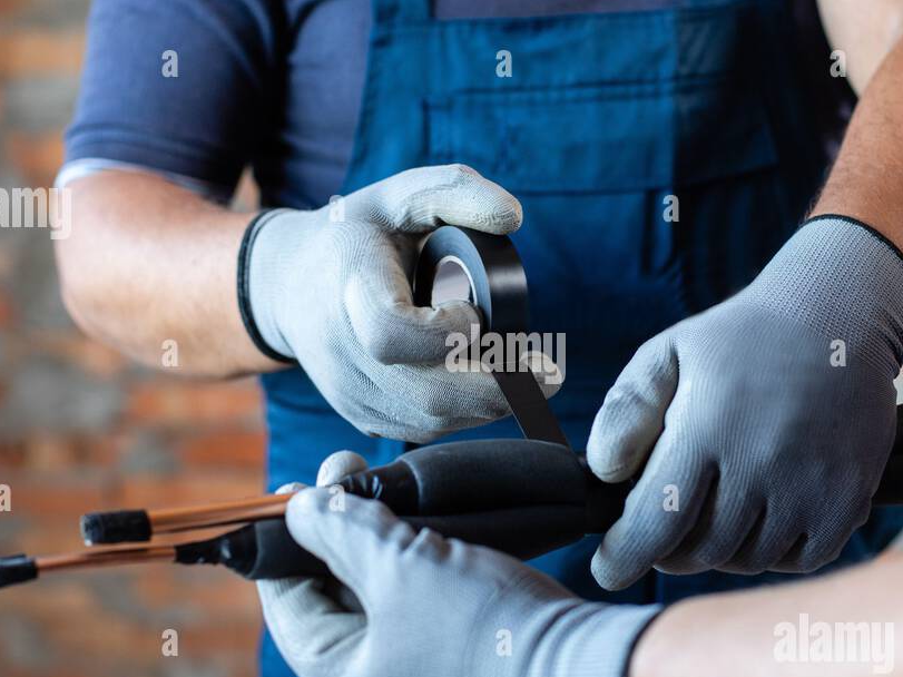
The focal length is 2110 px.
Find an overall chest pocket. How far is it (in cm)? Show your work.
Location: (602, 135)
Edge pixels: (429, 135), (771, 133)
Span in the image = √((771 − 429)² + (135 − 133)²) = 342 px
True span ≈ 19.9 cm
Depth = focal length × true span / span in the image = 2110 × 19.9 / 342 = 122.8 cm
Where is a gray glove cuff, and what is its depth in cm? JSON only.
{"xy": [847, 284], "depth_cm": 105.4}
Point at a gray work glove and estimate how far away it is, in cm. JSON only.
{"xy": [447, 639], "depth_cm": 89.2}
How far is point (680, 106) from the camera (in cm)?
122.9
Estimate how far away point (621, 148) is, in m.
1.227
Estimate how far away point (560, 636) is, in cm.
87.8
